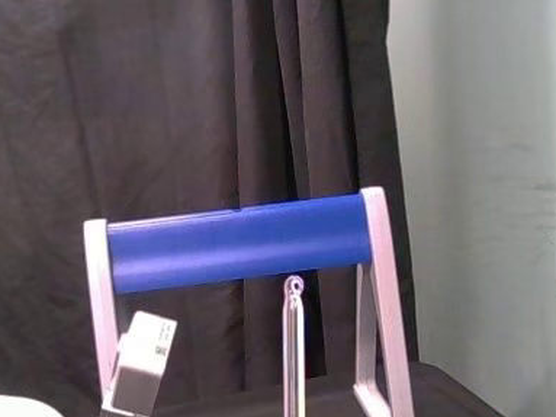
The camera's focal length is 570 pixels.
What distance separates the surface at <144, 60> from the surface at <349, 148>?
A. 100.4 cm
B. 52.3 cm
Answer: B
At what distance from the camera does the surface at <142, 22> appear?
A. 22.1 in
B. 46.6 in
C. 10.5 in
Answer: B
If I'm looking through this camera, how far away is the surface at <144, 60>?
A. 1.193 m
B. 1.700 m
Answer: A
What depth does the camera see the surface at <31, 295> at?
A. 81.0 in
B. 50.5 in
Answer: B
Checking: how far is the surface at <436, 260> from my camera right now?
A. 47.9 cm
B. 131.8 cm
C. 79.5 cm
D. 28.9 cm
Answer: B
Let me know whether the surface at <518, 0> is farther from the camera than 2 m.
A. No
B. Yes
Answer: A
